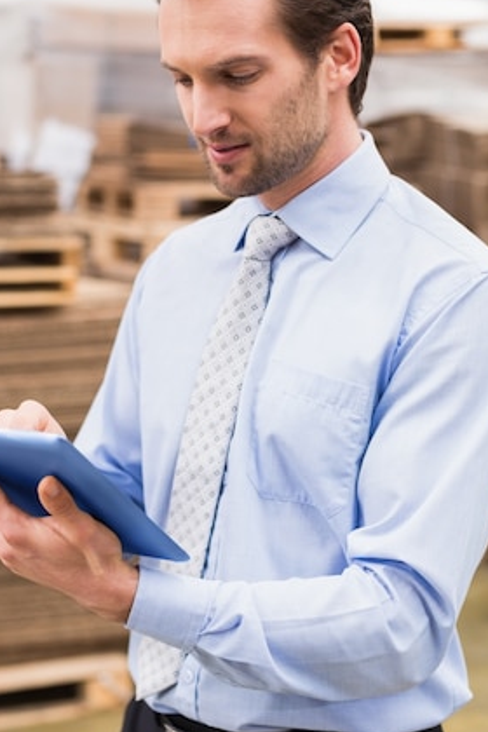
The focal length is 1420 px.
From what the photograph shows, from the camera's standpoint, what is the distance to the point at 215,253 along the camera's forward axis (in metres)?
2.30

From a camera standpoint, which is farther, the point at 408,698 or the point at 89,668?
the point at 89,668

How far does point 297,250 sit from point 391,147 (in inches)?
201

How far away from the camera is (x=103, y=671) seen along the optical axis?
4.97 meters

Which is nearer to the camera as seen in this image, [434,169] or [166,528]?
[166,528]

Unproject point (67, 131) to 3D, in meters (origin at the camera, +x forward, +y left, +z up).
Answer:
(7.23, 0.90, 1.20)

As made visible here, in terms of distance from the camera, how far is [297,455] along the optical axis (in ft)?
6.47

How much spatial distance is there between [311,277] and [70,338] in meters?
2.95

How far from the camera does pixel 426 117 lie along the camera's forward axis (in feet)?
22.9

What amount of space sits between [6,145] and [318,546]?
5.77 meters

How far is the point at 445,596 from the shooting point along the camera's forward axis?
5.95 ft

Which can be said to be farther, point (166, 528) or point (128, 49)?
point (128, 49)

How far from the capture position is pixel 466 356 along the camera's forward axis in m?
1.85

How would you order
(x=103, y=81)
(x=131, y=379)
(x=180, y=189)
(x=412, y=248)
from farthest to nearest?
1. (x=103, y=81)
2. (x=180, y=189)
3. (x=131, y=379)
4. (x=412, y=248)

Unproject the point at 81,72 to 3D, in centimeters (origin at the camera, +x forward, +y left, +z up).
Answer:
(734, 84, 152)

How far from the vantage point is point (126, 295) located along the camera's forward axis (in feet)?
17.0

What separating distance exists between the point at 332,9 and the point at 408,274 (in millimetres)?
377

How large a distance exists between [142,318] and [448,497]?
0.73m

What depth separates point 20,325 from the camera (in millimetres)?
4864

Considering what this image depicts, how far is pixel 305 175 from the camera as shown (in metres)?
2.10

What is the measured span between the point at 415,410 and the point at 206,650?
41cm

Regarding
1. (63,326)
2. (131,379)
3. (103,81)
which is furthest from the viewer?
(103,81)

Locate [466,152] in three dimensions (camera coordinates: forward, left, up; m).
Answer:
(6.75, -1.05, 1.01)
